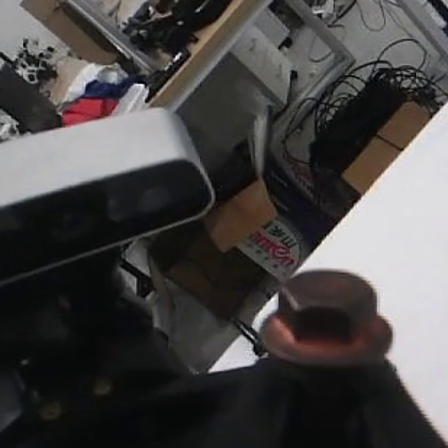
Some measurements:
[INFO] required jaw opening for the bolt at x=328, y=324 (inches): 0.7
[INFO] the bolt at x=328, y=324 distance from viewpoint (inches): 4.3
